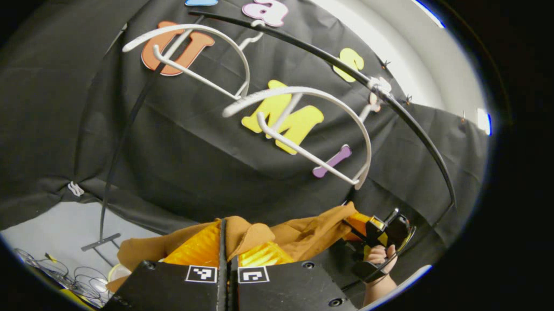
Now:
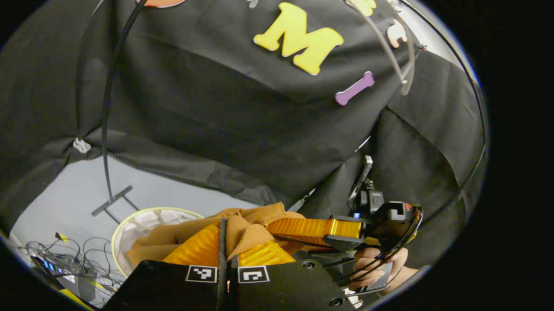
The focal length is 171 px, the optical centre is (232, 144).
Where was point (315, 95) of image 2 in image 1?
[294, 171]
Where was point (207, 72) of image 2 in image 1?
[198, 149]
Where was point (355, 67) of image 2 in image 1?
[332, 142]
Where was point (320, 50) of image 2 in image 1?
[301, 130]
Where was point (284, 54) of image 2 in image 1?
[267, 136]
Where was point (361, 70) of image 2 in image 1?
[338, 144]
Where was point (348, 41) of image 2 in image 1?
[328, 117]
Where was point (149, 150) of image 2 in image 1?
[138, 206]
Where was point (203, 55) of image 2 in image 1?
[195, 133]
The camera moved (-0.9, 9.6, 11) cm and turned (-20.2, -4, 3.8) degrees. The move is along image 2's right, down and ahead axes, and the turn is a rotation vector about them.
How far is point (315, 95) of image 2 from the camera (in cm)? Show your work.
Match in image 1: (294, 171)
Lens distortion: too large to triangulate
Depth by eye ≈ 66.7 cm
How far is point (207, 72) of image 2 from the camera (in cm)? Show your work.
Match in image 1: (198, 149)
Lens distortion: too large to triangulate
Depth by eye ≈ 63.6 cm
